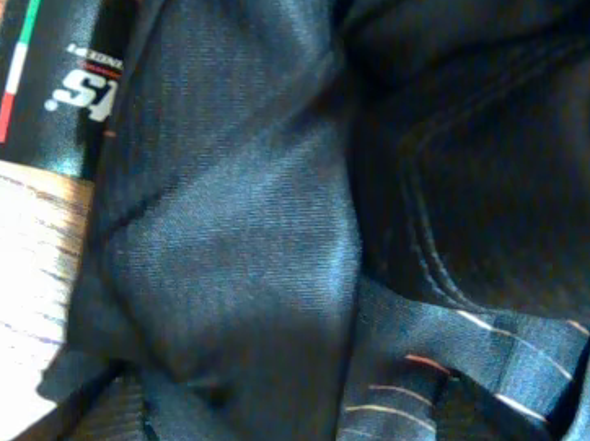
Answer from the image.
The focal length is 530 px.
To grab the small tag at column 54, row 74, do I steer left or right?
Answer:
left
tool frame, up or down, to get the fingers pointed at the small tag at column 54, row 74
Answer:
up
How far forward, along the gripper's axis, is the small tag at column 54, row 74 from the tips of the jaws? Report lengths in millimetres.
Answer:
13 mm
